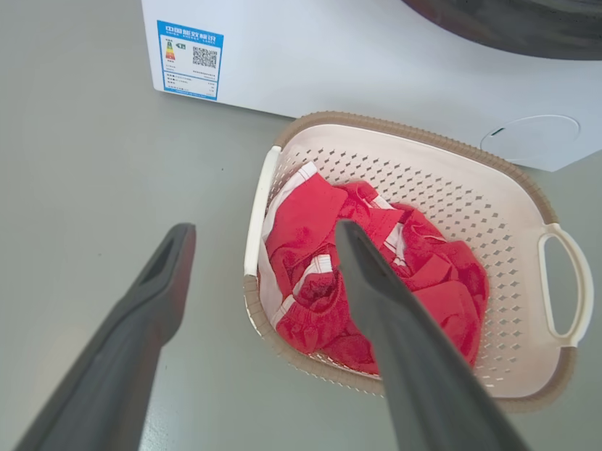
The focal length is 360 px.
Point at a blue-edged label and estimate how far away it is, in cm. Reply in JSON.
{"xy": [189, 46], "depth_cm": 36.4}
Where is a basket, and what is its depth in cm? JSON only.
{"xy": [428, 172], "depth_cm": 38.3}
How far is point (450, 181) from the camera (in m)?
0.383
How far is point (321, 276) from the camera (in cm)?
36.8
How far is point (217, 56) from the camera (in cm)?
37.2
